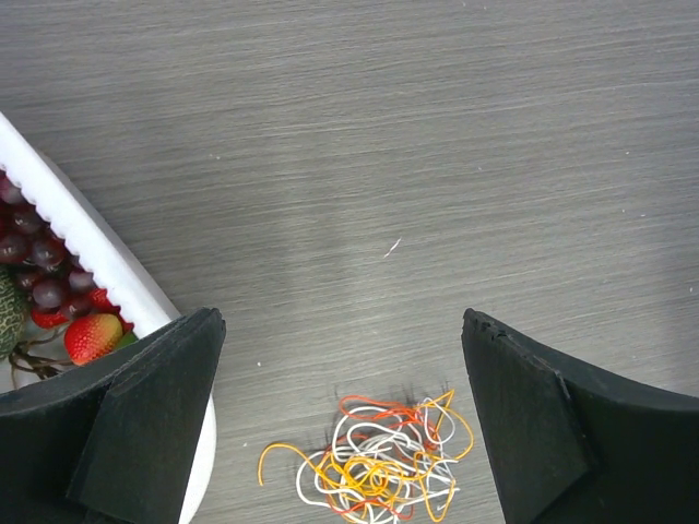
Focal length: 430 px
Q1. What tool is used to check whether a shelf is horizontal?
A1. A spirit level

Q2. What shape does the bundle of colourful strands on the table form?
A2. It forms a loose, irregular tangle of curving loops.

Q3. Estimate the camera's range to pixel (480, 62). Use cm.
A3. 40.4 centimeters

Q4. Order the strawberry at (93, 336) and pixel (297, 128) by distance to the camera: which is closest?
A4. the strawberry at (93, 336)

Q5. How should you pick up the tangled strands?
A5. Pinch the middle of the bundle and lift slowly.

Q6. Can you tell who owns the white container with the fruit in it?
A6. No, I can't tell who owns it from the photo.

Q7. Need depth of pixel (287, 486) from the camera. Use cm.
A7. 38.4 centimeters

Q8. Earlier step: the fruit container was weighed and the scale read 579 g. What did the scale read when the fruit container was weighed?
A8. The scale read 579 g.

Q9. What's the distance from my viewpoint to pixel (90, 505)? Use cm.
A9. 7.4 centimeters

